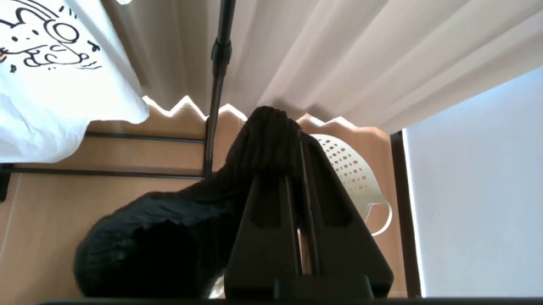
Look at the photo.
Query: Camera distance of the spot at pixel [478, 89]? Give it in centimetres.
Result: 101.3
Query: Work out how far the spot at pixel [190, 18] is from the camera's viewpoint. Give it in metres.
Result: 0.737
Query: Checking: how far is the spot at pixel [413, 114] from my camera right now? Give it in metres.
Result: 1.283
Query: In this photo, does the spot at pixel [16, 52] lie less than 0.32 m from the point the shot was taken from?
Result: no
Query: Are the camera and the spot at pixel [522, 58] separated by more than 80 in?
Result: no
